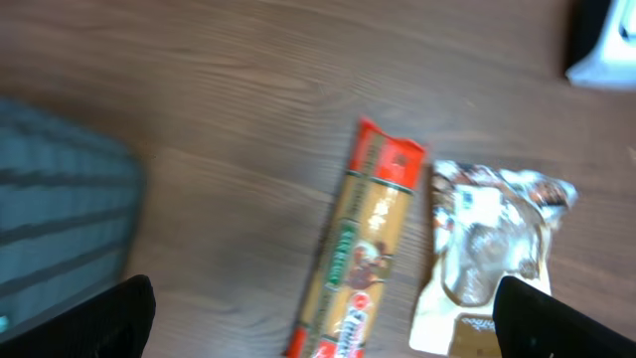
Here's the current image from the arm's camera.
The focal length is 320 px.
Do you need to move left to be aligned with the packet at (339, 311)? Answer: Nope.
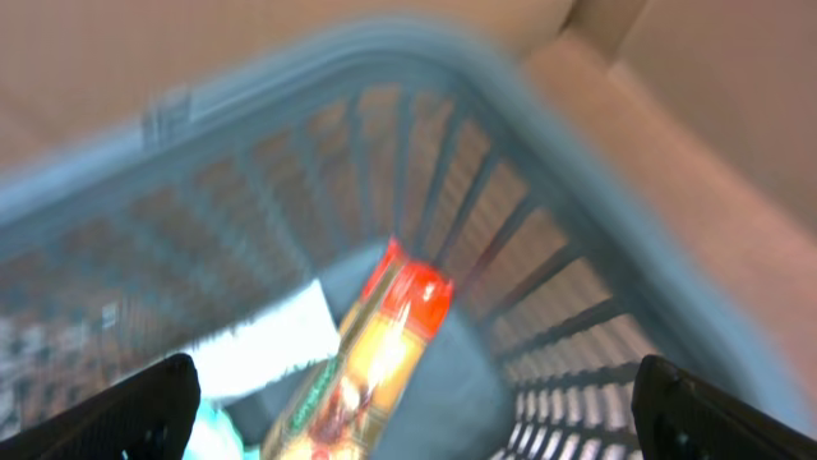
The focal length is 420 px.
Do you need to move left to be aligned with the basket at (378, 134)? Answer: Yep.
